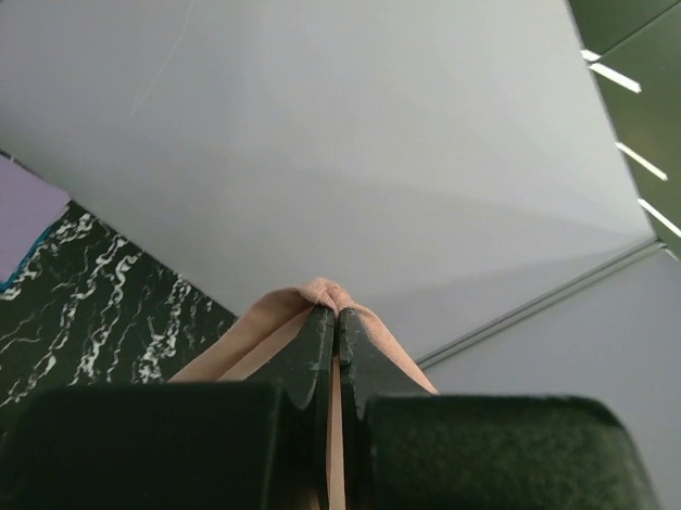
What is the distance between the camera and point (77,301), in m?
0.736 m
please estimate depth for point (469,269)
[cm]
103.7 cm
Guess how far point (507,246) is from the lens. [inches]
39.4 in
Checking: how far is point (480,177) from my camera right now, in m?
0.877 m
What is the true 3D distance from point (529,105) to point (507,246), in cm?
34.0 cm
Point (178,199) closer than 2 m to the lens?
yes
